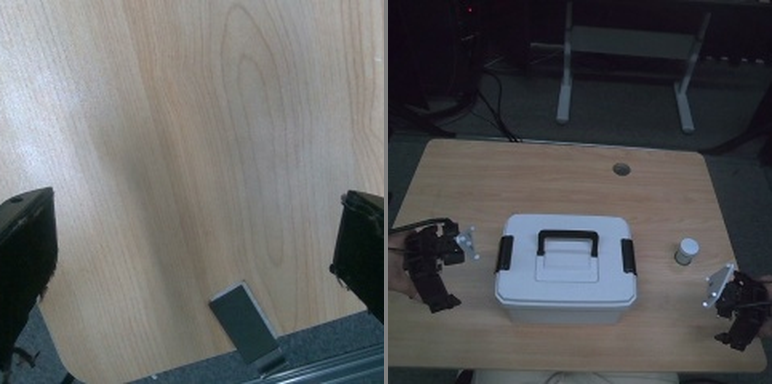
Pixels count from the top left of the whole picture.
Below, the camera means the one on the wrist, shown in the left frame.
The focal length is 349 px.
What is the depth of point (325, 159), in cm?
16.9
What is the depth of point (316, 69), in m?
0.158
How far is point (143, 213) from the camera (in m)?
0.166
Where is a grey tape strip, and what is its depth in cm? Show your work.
Pixel: (247, 325)
Endpoints: (231, 340), (266, 319)
Apparent size = sqrt((266 - 231)^2 + (340 - 319)^2) = 41 px
Real size ≈ 2.2 cm
Depth = focal length * real size / apparent size = 349 * 2.2 / 41 = 18.7 cm
